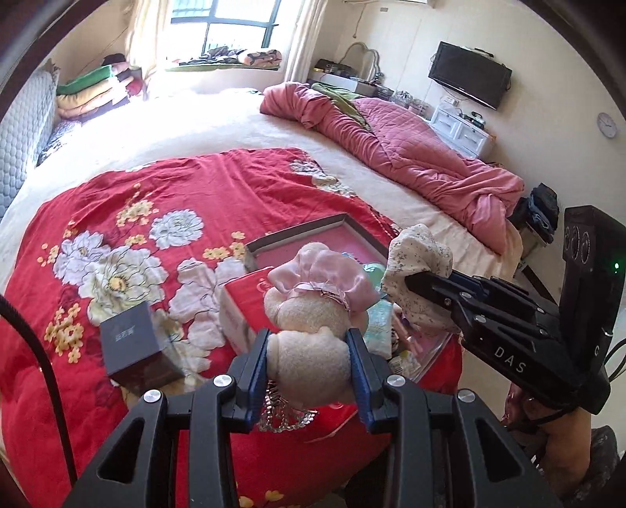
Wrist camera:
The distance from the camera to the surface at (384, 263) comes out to 43.3 cm.
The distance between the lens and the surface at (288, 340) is 10.1 cm.
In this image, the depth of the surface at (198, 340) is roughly 26.5 cm.
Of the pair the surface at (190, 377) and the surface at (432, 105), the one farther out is the surface at (432, 105).
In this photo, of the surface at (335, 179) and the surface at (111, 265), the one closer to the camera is the surface at (111, 265).
